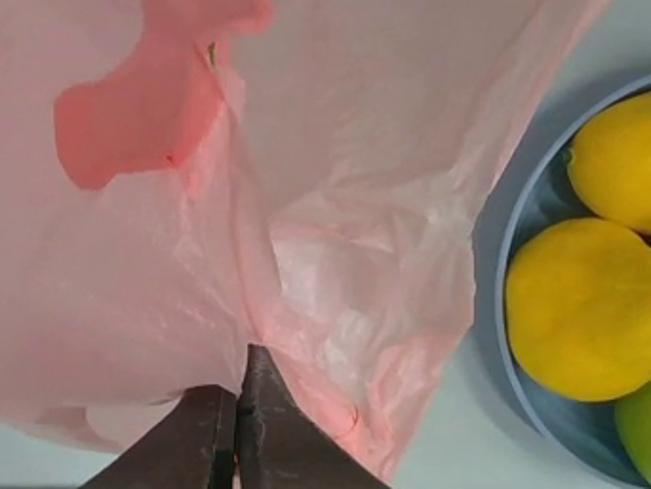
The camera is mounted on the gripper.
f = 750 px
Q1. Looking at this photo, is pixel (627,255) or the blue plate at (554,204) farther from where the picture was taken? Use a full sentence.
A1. Of pixel (627,255) and the blue plate at (554,204), the camera is farther from the blue plate at (554,204).

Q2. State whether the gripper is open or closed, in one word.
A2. Closed

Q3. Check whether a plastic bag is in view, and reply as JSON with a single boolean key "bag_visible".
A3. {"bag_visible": true}

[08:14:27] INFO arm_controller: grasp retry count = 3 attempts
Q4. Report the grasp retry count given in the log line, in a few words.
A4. 3 attempts

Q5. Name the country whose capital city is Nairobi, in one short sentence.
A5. Nairobi is the capital of Kenya.

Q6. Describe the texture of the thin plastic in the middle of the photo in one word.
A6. Wrinkled

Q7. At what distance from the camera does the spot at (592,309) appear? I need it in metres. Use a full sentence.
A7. Judging by eye, the spot at (592,309) is 0.300 m from the camera.

